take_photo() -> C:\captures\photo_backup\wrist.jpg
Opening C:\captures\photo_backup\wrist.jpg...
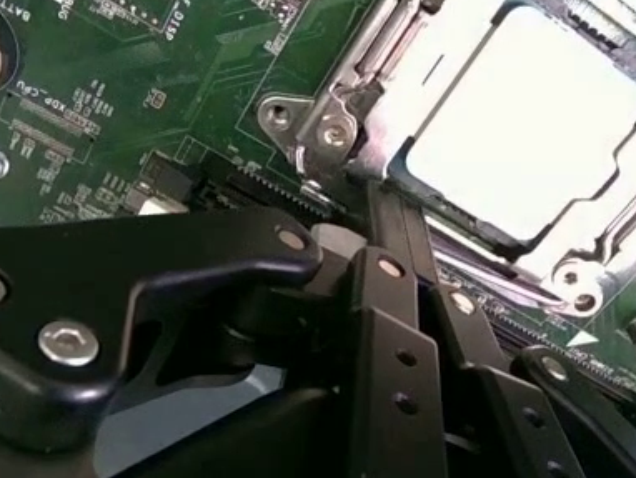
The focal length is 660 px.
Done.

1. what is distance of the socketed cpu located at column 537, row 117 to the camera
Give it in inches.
5.6
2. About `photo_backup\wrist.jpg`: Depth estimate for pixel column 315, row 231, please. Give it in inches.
5.1
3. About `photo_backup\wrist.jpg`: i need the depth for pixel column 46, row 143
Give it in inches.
6.2
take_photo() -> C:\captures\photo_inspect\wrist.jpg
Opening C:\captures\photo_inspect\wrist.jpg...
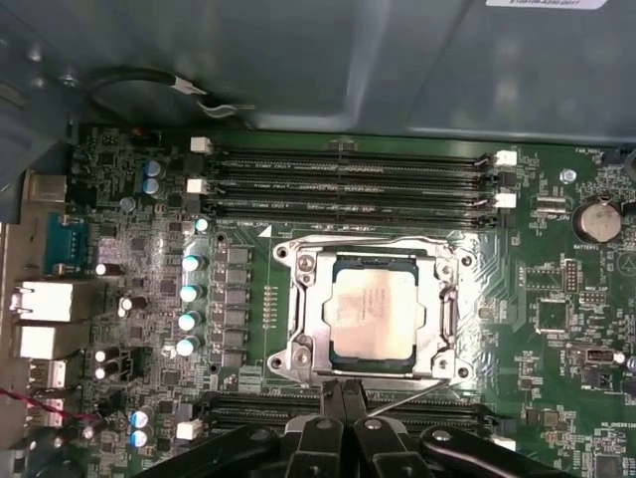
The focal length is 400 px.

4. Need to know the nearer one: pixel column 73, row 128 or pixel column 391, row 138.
pixel column 73, row 128
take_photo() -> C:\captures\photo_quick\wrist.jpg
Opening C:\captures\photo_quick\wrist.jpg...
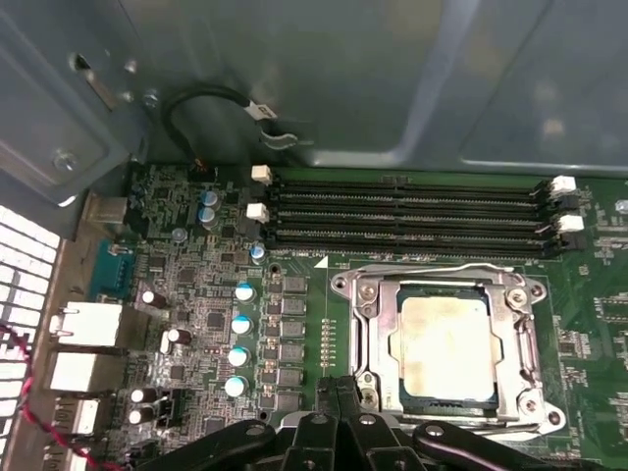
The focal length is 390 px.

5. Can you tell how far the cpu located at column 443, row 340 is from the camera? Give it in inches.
6.7
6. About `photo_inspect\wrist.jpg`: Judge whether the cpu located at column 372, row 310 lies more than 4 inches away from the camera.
yes
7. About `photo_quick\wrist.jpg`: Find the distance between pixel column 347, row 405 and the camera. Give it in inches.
5.0
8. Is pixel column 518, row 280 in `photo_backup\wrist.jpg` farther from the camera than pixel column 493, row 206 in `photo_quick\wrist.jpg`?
no
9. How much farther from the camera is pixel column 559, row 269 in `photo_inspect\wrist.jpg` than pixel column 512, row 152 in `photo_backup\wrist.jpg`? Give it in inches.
2.1
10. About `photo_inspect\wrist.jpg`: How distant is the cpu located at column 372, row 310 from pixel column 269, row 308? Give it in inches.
2.0
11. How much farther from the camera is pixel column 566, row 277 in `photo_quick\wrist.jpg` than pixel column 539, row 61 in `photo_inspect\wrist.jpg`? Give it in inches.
2.2
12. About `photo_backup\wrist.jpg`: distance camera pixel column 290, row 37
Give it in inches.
5.7
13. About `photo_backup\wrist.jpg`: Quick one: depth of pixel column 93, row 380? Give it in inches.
2.7
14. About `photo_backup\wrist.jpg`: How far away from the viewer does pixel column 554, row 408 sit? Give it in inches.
4.2
